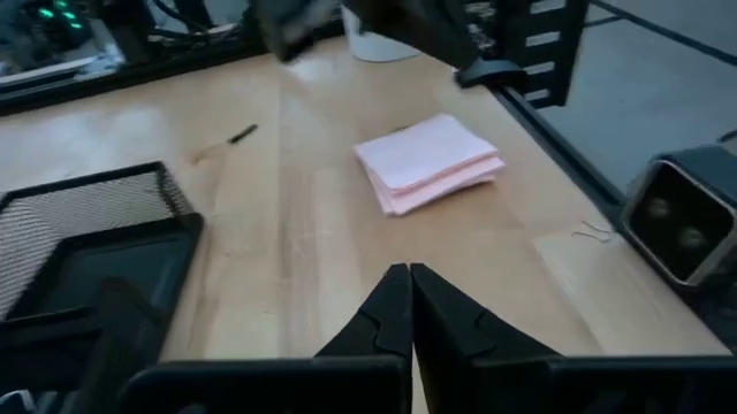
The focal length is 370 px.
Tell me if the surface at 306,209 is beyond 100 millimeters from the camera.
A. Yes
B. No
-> A. Yes
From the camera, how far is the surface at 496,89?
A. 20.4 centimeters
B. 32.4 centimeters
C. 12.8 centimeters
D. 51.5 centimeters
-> B. 32.4 centimeters
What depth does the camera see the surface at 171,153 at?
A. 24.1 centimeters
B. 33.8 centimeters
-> B. 33.8 centimeters
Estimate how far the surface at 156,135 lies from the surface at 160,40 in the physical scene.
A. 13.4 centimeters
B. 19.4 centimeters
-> B. 19.4 centimeters
